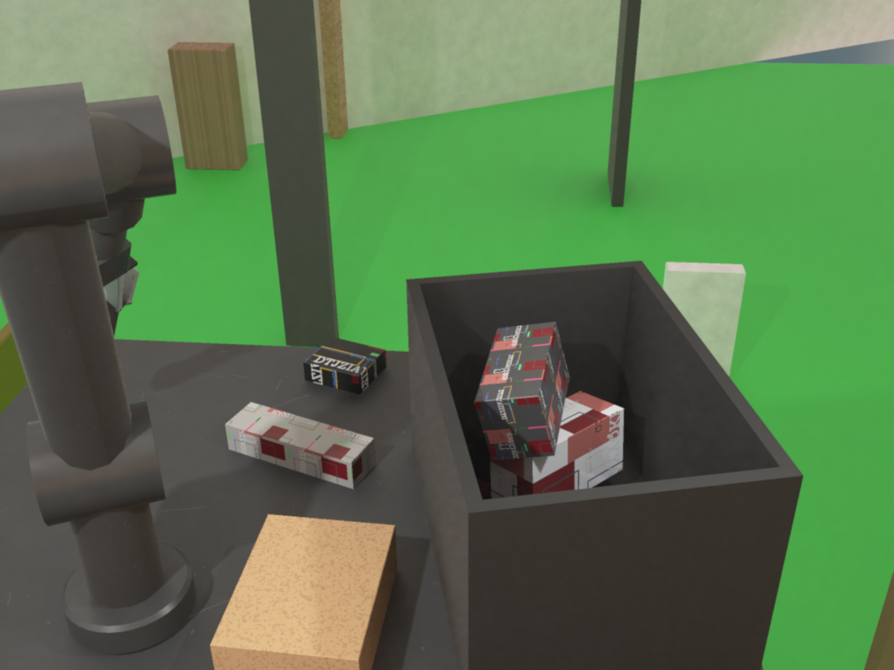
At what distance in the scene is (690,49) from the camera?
508.1 centimetres

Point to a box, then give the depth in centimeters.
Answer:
(345,365), 124.9 centimeters

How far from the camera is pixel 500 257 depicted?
324.6 cm

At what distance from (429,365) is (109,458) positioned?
0.933ft

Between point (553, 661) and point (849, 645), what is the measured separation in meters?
1.24

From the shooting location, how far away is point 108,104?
855mm

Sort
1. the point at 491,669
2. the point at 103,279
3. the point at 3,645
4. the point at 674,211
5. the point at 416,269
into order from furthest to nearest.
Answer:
1. the point at 674,211
2. the point at 416,269
3. the point at 103,279
4. the point at 3,645
5. the point at 491,669

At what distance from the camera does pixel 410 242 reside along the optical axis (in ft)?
11.01

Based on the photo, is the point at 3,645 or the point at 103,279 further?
the point at 103,279

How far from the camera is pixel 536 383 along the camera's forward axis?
0.91 metres

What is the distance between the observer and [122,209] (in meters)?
0.89

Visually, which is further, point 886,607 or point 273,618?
point 886,607

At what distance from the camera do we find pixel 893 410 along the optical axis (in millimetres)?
2460

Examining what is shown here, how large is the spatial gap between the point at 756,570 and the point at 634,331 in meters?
0.35

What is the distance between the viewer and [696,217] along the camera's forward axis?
351.6 cm

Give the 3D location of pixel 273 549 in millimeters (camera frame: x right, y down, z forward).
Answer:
(-163, 201, 917)

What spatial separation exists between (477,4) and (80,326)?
13.201ft

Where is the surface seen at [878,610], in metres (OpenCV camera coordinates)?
(0.833, 0.533, 1.882)
